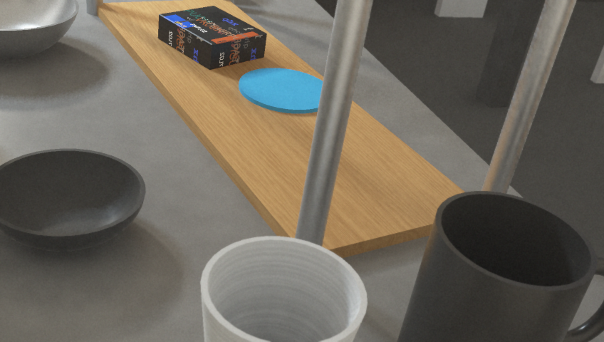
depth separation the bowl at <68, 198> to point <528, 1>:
185.7 centimetres.
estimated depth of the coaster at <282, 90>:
65.8 centimetres.
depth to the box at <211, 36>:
68.3 centimetres.
